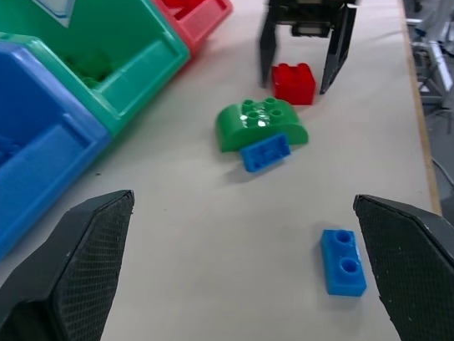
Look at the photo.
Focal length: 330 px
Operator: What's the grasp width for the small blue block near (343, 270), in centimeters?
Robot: 1.7 centimetres
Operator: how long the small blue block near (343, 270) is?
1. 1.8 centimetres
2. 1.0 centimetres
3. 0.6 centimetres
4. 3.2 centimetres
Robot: 4
